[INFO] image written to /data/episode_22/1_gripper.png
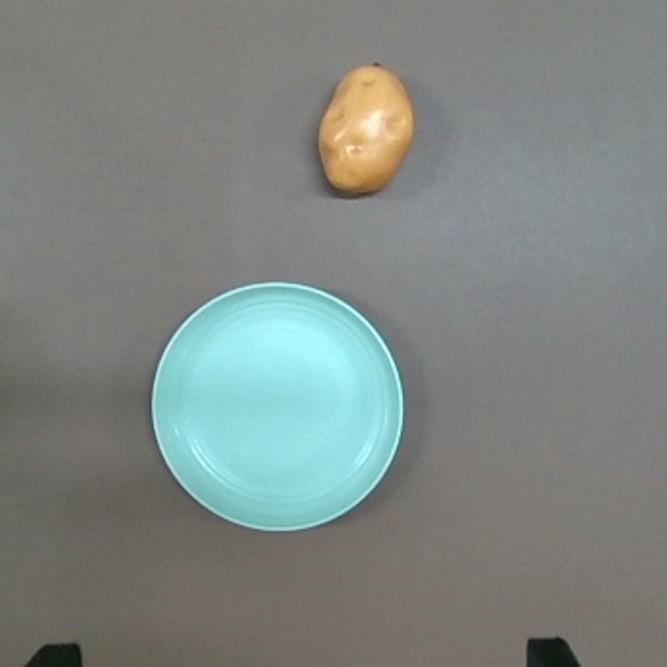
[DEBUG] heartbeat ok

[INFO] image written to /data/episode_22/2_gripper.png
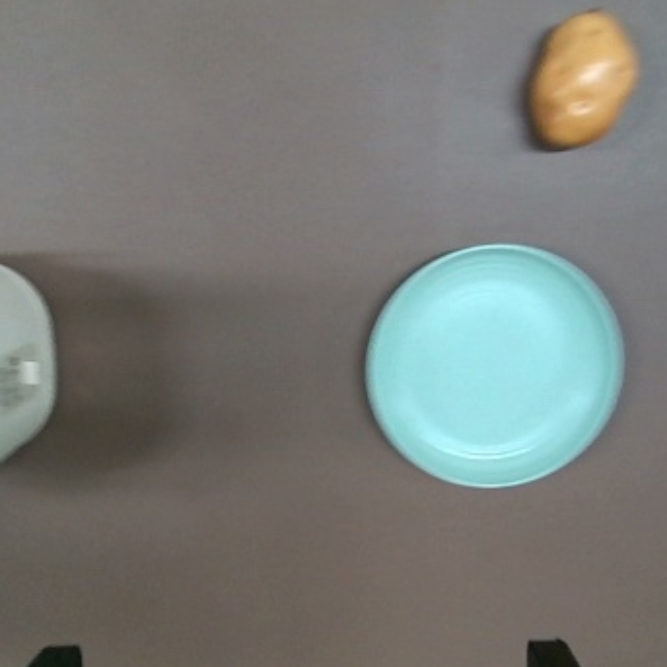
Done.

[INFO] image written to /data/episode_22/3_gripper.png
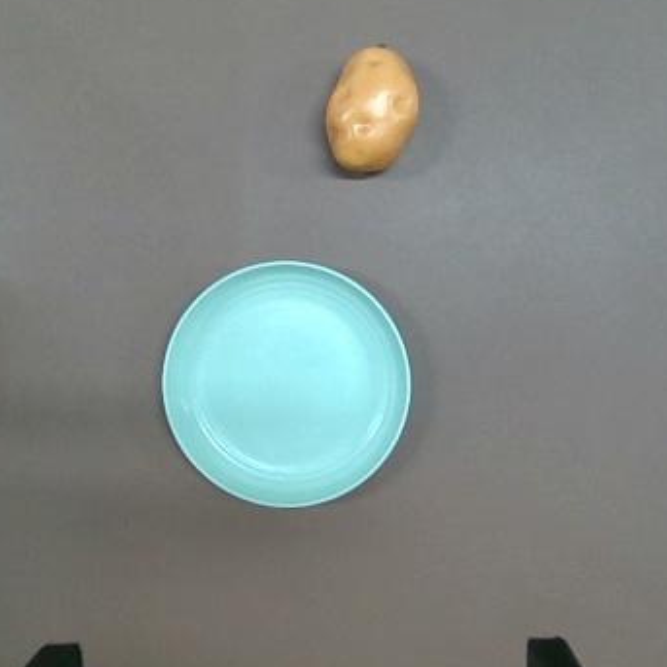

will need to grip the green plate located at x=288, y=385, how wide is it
19.9 cm
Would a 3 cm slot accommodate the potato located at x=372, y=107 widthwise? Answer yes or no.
No
